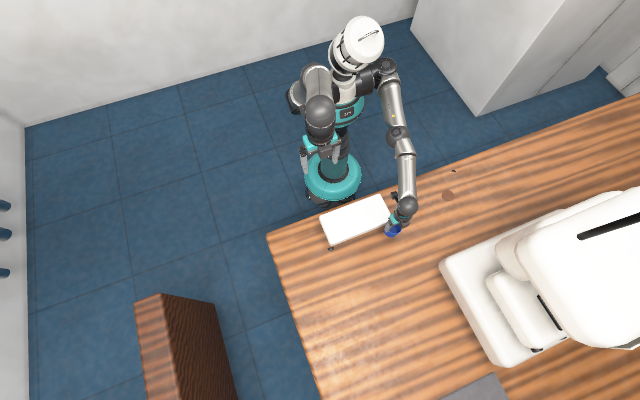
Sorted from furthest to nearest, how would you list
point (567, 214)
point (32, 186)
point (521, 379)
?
point (32, 186)
point (521, 379)
point (567, 214)

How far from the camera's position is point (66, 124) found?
2.436 meters

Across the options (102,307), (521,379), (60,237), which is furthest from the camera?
(60,237)

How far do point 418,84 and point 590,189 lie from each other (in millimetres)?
1611

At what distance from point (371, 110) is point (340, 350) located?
6.391 feet

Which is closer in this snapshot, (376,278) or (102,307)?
(376,278)

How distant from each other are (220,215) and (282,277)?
107.5 cm

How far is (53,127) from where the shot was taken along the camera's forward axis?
242.4 centimetres

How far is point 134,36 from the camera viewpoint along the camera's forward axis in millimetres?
2140

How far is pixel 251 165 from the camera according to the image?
2.291 meters

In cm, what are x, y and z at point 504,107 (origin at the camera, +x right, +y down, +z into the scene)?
(157.6, -79.0, 251.8)

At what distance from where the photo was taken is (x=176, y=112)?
2.488 m

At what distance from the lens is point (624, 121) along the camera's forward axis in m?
1.556

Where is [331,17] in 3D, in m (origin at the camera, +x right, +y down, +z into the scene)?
(0.102, -1.621, 2.618)

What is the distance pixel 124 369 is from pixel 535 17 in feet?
10.518

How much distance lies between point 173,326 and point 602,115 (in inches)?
92.81

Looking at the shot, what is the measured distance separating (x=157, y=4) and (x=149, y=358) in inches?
86.20

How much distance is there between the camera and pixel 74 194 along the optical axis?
7.186 feet

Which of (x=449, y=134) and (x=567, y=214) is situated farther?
(x=449, y=134)

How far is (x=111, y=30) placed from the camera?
2.051 metres

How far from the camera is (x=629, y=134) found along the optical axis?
1.523 metres

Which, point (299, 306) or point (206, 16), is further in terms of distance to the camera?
point (206, 16)

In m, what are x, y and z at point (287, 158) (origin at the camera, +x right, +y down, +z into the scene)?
(-0.255, -0.326, 2.316)
